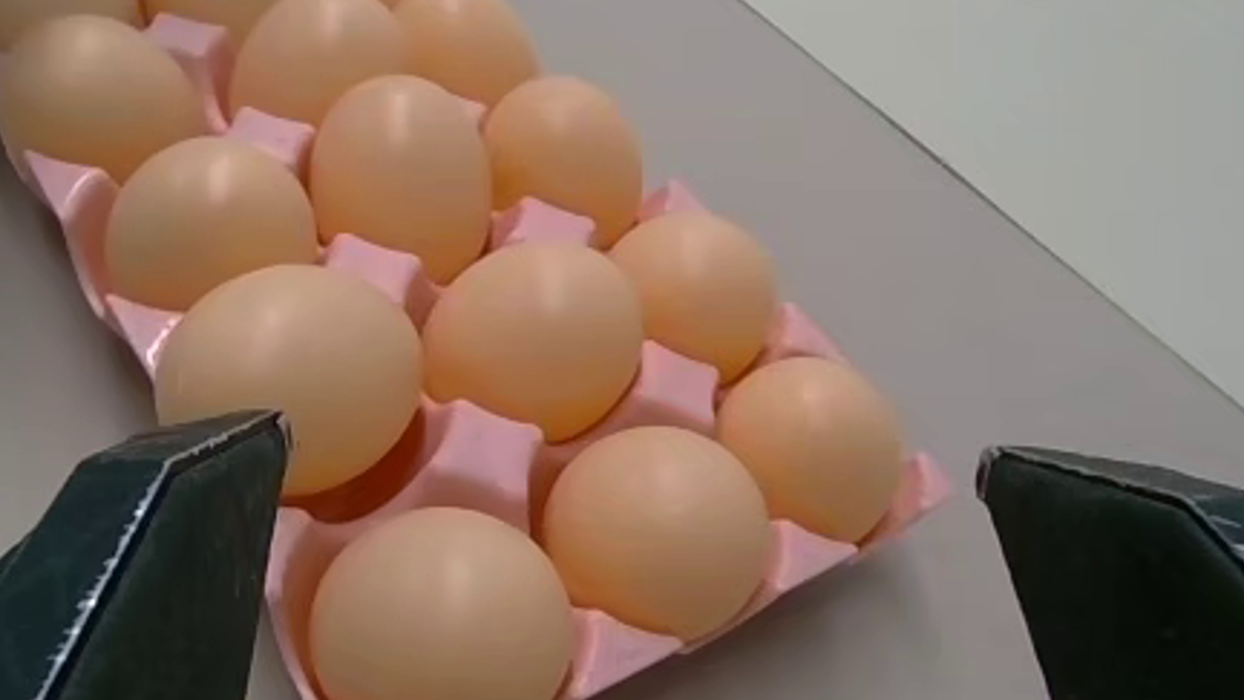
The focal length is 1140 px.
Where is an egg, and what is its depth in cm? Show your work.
Position in the image: (306, 344)
Endpoints: (191, 308), (402, 432)
Size in the image = √((402 − 191)² + (432 − 308)²) = 245 px
True size ≈ 4.2 cm
Distance = focal length × true size ÷ size in the image = 1140 × 4.2 ÷ 245 = 19.5 cm
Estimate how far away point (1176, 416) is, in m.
0.316
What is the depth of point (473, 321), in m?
0.218
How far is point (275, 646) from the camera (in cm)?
20.4
